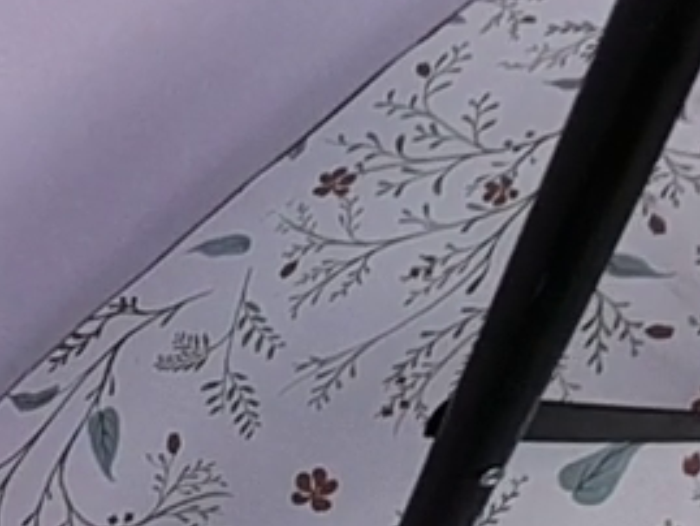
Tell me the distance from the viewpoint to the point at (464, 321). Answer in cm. ~33.3 centimeters.
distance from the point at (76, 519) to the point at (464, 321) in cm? ~16.9 centimeters.
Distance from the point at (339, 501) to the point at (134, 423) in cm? ~9.6 centimeters.
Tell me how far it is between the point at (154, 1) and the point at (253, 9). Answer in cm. ~5.3 centimeters.
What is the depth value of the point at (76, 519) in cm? ~32.6 centimeters.
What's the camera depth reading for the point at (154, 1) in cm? ~35.0 centimeters.
